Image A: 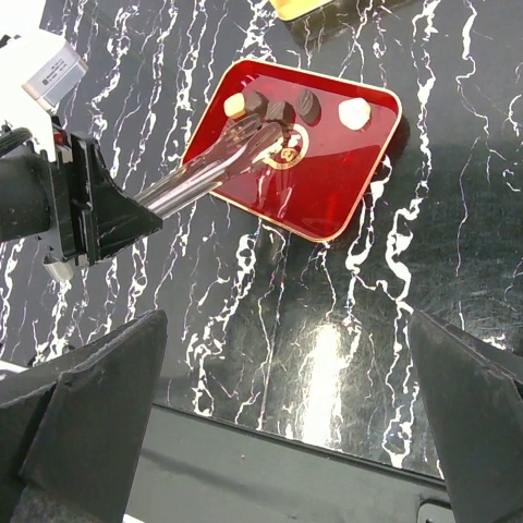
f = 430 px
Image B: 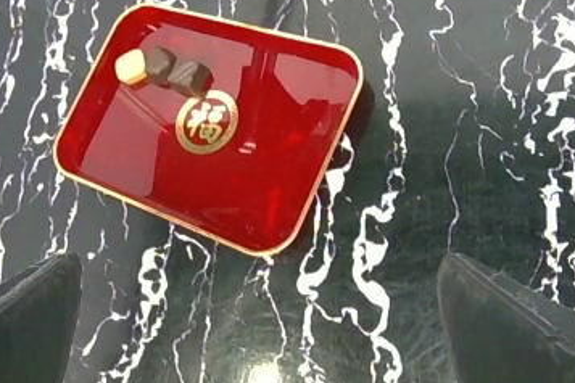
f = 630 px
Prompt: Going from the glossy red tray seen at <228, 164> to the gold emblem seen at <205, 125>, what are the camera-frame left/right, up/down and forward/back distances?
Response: 0.02 m left, 0.03 m up and 0.02 m forward

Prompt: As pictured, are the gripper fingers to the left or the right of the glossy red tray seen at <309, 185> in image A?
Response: left

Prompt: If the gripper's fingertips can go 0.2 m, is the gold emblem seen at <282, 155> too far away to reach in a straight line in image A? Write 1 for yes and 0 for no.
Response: 1

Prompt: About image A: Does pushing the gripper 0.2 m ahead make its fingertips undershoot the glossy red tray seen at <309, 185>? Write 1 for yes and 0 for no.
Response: 1

